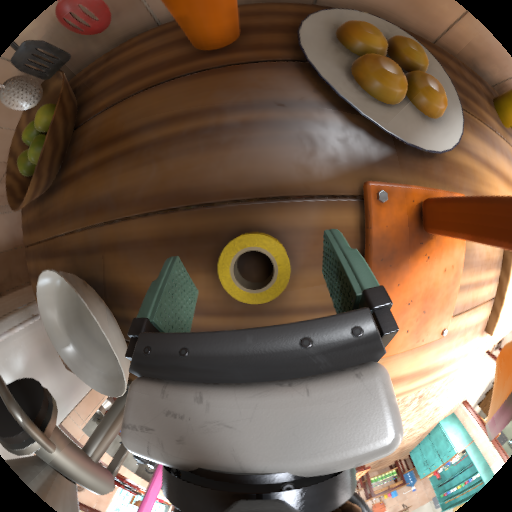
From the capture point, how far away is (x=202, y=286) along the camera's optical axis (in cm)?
19.1

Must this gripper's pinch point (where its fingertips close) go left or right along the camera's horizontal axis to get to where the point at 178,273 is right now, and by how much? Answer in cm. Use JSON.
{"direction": "left", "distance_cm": 4.9}

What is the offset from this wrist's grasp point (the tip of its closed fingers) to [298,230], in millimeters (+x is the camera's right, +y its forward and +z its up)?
(40, 42, 29)

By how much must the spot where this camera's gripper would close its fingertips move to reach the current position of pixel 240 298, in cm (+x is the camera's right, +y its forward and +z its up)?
(-1.2, 3.9, -3.2)

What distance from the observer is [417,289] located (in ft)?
0.536

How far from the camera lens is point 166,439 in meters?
0.036

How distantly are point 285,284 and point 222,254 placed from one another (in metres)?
0.059

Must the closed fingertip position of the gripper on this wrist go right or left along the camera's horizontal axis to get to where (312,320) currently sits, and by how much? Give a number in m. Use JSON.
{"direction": "right", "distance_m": 0.021}

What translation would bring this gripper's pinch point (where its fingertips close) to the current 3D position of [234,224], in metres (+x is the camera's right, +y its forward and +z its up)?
(-0.018, 0.045, 0.035)

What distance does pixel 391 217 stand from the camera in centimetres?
15.2

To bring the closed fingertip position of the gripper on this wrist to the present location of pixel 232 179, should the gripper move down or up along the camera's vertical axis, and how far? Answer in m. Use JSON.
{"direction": "up", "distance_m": 0.076}

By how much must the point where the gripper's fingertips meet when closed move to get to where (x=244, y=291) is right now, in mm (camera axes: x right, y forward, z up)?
(-8, 37, -25)

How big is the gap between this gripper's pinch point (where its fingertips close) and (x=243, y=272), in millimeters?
55

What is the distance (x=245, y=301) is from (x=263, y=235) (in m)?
0.060

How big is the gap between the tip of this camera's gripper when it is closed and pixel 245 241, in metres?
0.034

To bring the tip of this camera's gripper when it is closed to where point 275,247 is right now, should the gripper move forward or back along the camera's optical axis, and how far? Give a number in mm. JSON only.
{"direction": "forward", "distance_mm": 28}

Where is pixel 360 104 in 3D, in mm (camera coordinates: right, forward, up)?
(102, 130, 147)

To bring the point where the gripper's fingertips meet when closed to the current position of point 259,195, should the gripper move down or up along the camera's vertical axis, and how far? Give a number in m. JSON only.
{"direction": "up", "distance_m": 0.060}

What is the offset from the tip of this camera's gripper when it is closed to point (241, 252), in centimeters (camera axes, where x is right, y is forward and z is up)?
(-1.0, 3.0, 0.9)

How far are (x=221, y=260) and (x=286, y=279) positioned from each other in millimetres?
57
